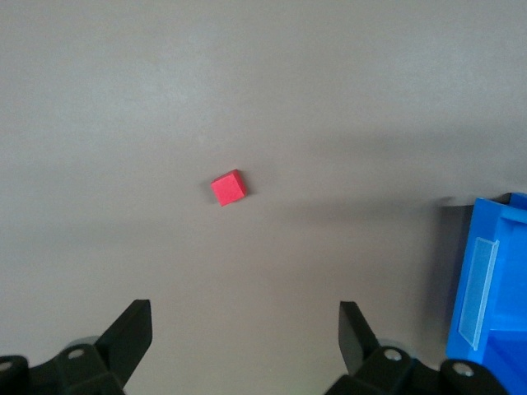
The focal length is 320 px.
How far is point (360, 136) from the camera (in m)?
0.427
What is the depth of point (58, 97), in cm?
43.5
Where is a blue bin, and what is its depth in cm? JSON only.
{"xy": [498, 257], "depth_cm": 38.6}
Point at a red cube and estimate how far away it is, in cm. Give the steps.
Position in the image: (229, 188)
Endpoints: (215, 194), (242, 182)
Size in pixels = √((242 - 215)² + (194 - 182)²) = 30 px
True size ≈ 3.9 cm
Depth = focal length × true size / size in pixels = 320 × 3.9 / 30 = 41.6 cm
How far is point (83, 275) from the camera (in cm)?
50.1
